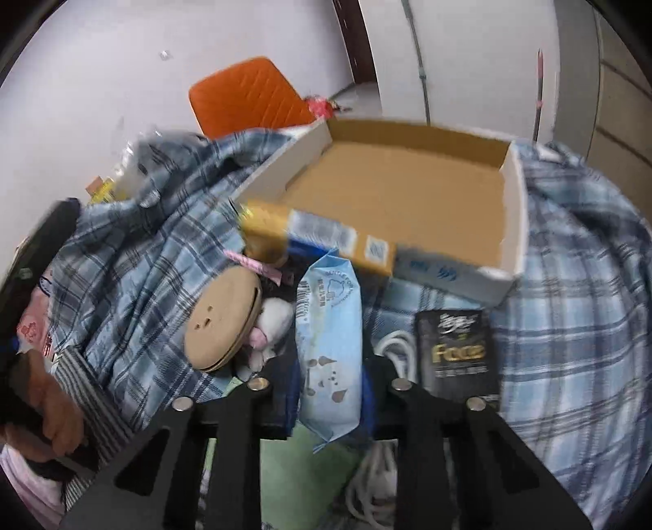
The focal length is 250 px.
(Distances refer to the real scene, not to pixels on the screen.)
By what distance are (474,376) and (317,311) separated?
0.087 meters

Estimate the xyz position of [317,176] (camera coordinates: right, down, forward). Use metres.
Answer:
(-0.009, -0.110, 0.273)

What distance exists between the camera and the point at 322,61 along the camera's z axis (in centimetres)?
239.0

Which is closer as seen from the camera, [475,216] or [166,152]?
[475,216]

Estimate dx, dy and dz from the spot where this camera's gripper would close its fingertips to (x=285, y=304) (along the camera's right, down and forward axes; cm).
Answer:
(-2.5, -1.6, 2.5)

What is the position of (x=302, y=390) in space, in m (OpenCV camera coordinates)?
(-0.009, 0.046, 0.090)

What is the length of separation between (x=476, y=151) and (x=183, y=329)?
34.1 centimetres

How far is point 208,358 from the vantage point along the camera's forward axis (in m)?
0.137

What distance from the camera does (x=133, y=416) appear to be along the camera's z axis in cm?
14.4

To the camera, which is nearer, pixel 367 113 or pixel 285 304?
pixel 285 304

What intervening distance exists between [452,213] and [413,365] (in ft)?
0.442

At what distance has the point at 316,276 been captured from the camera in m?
0.112

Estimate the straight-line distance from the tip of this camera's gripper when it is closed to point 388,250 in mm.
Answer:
60

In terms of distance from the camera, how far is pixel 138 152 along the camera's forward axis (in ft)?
0.761

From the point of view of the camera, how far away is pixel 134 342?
0.201 meters

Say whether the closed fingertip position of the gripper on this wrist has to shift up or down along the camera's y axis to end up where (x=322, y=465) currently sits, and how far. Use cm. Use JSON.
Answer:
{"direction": "down", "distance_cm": 6.8}

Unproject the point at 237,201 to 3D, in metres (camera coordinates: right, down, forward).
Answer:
(-0.084, -0.068, 0.224)

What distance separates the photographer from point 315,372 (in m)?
0.092

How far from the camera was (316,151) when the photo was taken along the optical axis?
0.975 feet

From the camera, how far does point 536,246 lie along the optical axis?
0.156m

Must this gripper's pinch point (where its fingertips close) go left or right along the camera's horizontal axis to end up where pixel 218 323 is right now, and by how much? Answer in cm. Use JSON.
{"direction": "left", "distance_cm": 6.9}

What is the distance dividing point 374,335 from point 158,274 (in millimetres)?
240

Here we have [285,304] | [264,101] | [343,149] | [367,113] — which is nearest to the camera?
[285,304]

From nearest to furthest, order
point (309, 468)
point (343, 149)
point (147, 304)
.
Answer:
point (309, 468) → point (147, 304) → point (343, 149)

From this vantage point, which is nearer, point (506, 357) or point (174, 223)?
point (506, 357)

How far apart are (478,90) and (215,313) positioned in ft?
4.452

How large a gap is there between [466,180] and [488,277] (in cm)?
14.3
